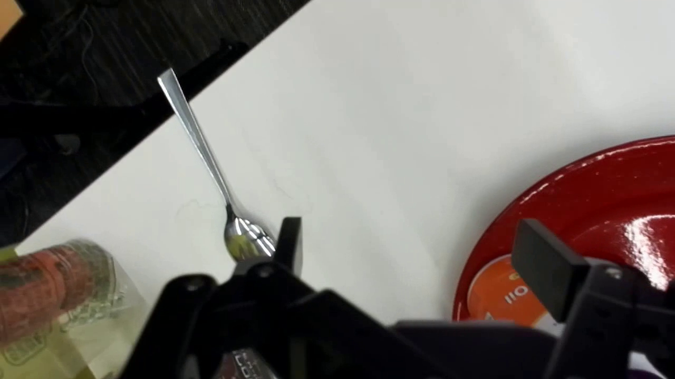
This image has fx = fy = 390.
Input: The white table at (380, 116) is how far from the camera? Reply in plain English.
Output: 28.0 centimetres from the camera.
Input: The surface at (61, 176) is how far from the camera? Reply in plain English.
Output: 140.2 centimetres from the camera.
Input: The surface at (412, 147) is how far from the camera? Reply in plain English.
Output: 27.9 centimetres from the camera.
Input: The surface at (368, 28) is how far from the camera? Reply in plain English.
Output: 27.1 centimetres from the camera.
Input: The surface at (278, 250) is how far from the camera? Reply in plain English.
Output: 12.7 centimetres from the camera.
